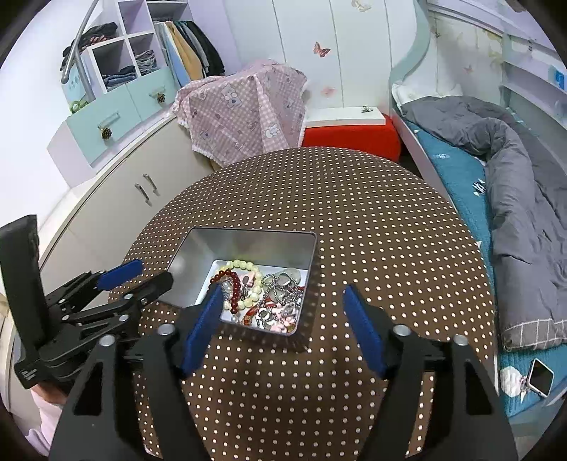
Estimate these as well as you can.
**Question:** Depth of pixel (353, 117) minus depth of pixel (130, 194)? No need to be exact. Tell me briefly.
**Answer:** The camera's distance to pixel (353, 117) is greater than its distance to pixel (130, 194) by 56cm.

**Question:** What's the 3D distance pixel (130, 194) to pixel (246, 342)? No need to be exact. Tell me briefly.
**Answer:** Pixel (246, 342) lies at a distance from pixel (130, 194) of about 83cm.

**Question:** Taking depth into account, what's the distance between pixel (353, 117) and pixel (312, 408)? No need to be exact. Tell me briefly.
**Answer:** Straight-line distance, pixel (353, 117) to pixel (312, 408): 153cm.

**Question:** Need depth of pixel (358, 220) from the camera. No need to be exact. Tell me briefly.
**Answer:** Pixel (358, 220) lies at roughly 28cm from the camera.

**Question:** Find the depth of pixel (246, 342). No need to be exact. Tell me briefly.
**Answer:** The depth of pixel (246, 342) is 20cm.

